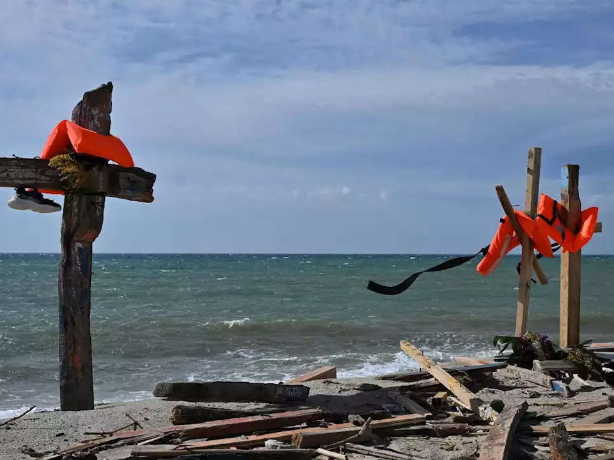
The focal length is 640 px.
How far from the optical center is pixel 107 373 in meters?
12.7

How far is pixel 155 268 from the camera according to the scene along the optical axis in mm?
66702

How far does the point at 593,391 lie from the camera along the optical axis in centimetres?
774

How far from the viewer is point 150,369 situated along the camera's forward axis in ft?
43.5

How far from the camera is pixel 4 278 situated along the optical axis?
4653cm

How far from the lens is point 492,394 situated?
770 centimetres

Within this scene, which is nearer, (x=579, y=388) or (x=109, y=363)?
(x=579, y=388)

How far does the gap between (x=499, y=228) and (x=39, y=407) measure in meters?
7.41

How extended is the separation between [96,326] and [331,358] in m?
9.08

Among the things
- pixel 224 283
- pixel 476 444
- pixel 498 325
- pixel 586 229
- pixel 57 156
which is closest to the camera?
pixel 476 444

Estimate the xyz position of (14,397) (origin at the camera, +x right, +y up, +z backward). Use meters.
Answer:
(-4.90, -2.80, -10.68)

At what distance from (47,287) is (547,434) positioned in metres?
36.5

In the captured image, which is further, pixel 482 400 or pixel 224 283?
pixel 224 283

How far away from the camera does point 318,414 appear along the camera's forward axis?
617 cm

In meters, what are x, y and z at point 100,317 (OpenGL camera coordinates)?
(-7.33, -3.09, -22.59)

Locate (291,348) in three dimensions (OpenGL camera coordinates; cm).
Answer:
(-38, -302, -1625)

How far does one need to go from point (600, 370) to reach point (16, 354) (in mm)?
12512

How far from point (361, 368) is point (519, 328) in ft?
13.5

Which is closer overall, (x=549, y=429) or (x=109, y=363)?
(x=549, y=429)

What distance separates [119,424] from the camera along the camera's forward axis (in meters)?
6.31

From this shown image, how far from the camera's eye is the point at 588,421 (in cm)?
599

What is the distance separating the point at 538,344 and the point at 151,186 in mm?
5701

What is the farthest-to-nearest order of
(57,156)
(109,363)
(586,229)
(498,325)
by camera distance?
1. (498,325)
2. (109,363)
3. (586,229)
4. (57,156)
